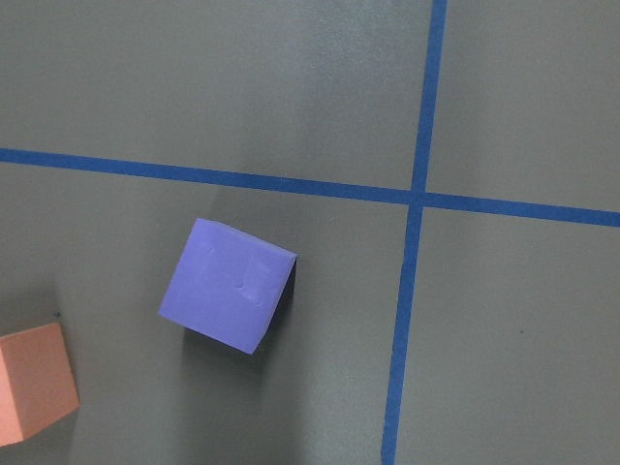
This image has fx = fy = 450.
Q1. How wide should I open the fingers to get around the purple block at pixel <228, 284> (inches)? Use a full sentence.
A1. The span of the purple block at pixel <228, 284> from edge to edge is 2.5 in.

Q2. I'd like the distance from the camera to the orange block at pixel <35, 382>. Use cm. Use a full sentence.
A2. The orange block at pixel <35, 382> lies at roughly 28.6 cm from the camera.

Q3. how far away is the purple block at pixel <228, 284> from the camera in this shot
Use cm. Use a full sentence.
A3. The camera sees the purple block at pixel <228, 284> at a depth of 25.9 cm.

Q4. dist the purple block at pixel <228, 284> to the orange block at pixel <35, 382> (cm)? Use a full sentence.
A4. The Euclidean distance from the purple block at pixel <228, 284> to the orange block at pixel <35, 382> measures 14.7 cm.

